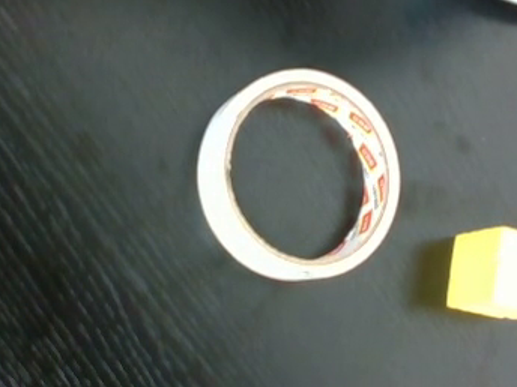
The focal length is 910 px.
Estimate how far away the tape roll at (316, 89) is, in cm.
43.3
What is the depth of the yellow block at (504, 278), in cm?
45.0
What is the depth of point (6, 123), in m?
0.40
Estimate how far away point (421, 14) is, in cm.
48.9
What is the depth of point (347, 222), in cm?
46.2
